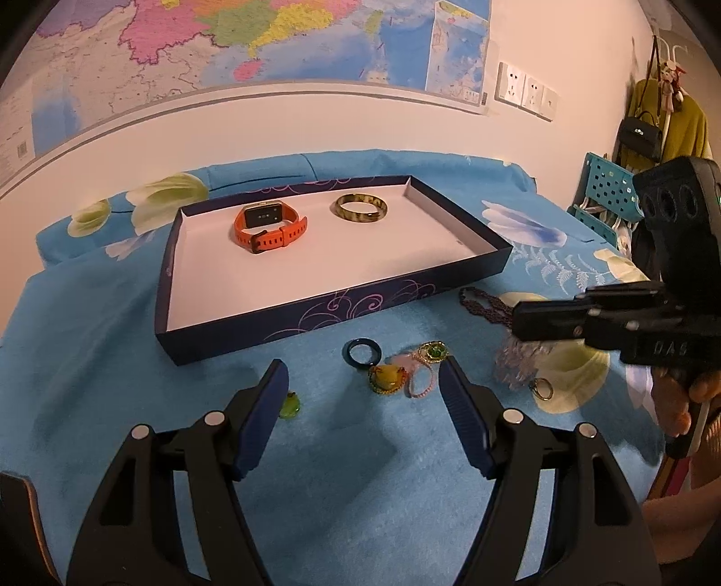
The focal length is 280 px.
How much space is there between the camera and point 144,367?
0.139m

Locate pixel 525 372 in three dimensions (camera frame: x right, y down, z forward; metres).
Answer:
(0.105, 0.053, 0.152)

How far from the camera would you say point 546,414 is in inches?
5.67

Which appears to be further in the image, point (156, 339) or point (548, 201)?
point (548, 201)

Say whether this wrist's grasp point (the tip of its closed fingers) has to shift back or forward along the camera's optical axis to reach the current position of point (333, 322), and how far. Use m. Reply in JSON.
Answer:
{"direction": "forward", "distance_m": 0.058}

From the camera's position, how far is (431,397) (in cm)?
15.4

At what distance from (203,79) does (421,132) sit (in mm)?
356

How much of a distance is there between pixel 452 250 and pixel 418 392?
0.555 ft

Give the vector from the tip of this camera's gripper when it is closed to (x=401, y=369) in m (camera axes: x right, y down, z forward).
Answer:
(0.023, 0.012, 0.028)

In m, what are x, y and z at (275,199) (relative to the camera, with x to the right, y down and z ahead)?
(-0.100, -0.104, 0.295)

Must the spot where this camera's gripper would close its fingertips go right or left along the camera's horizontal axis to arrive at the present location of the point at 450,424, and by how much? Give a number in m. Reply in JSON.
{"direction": "right", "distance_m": 0.050}

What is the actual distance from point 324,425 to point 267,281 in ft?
0.411

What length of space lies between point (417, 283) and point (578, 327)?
0.118 m

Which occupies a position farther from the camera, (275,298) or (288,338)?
(275,298)

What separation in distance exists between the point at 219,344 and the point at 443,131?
0.486m

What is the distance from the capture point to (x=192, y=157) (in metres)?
0.292

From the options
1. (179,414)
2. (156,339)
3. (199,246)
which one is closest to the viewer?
(179,414)

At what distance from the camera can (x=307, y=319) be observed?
0.570 feet

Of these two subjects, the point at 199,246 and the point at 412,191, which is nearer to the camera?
the point at 199,246

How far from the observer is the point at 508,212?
38.4 centimetres

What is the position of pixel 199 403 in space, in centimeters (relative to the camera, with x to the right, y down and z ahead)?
(-9.6, 6.6, 13.2)

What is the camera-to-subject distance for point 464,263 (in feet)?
0.699

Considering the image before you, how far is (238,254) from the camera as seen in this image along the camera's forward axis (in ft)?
0.781

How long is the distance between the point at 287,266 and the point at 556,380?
238 millimetres

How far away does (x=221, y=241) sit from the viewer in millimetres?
252

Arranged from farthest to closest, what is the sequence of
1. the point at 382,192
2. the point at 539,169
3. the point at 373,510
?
the point at 539,169 > the point at 382,192 > the point at 373,510

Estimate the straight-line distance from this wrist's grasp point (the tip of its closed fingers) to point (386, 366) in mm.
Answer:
36
